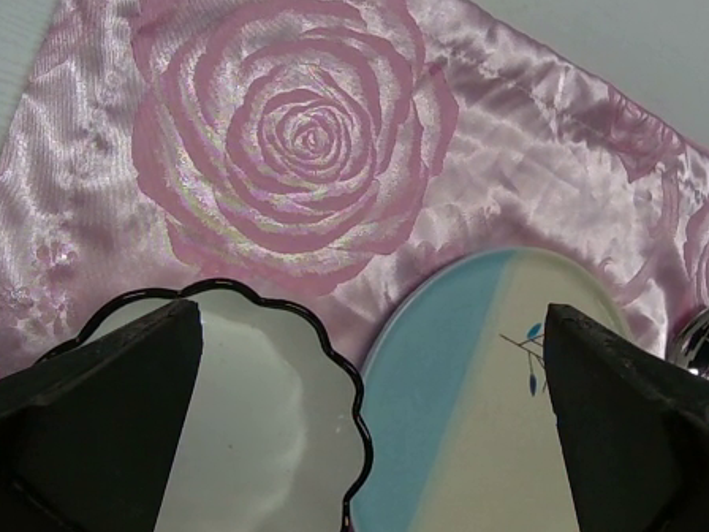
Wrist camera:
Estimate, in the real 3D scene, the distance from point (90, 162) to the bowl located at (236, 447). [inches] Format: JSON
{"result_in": 5.4}
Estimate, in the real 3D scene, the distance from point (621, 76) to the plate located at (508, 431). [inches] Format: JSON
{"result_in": 9.4}
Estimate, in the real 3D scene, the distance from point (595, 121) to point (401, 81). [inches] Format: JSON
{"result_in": 5.3}
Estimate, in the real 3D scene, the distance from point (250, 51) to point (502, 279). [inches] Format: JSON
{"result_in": 7.0}
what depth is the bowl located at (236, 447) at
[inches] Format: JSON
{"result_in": 11.1}
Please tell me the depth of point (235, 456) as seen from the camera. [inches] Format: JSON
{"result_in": 11.1}
